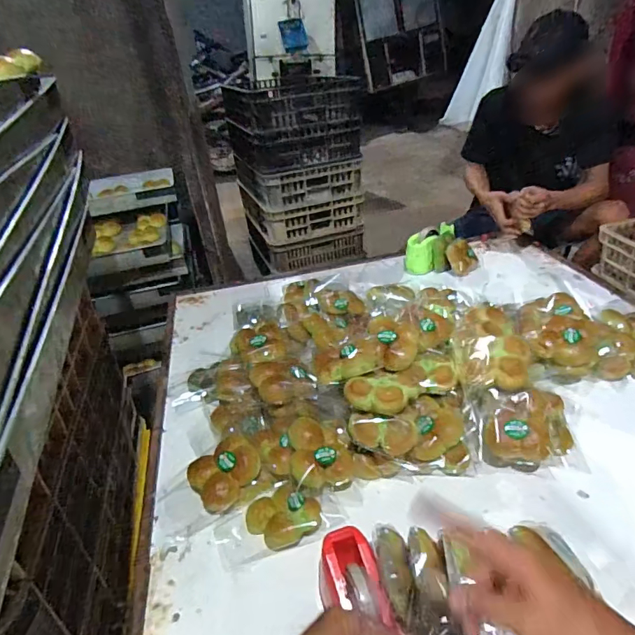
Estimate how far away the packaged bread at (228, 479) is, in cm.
78.9
